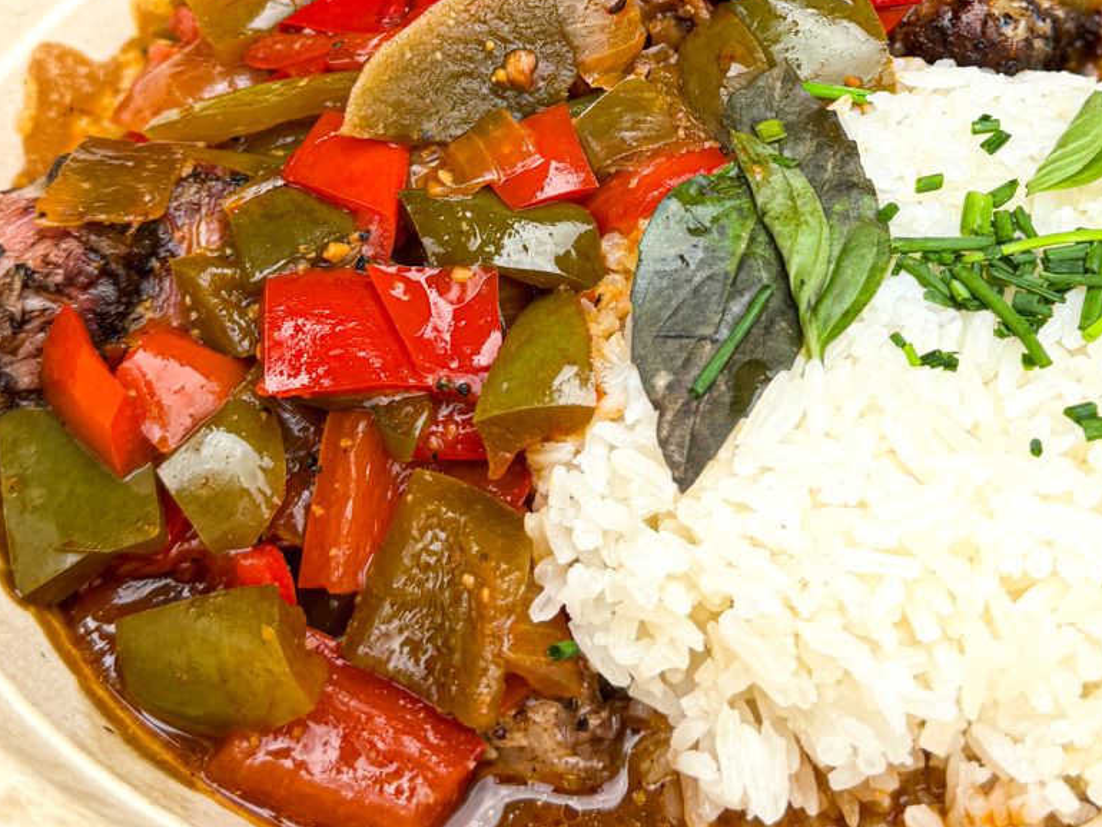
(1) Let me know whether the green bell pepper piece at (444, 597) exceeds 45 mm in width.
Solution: No.
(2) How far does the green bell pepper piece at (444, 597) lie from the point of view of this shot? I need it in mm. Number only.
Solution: 285
